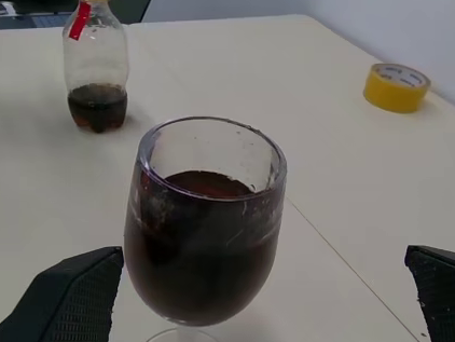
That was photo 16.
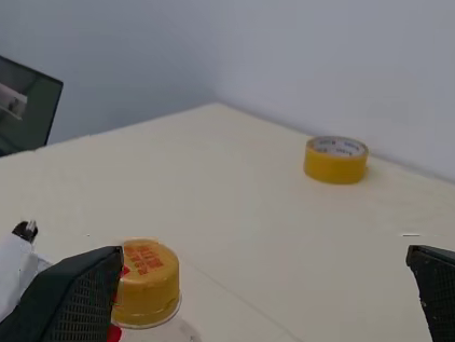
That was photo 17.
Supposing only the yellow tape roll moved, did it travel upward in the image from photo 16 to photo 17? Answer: no
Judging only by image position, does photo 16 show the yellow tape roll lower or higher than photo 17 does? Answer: higher
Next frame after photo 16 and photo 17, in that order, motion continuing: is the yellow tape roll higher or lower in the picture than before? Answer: lower
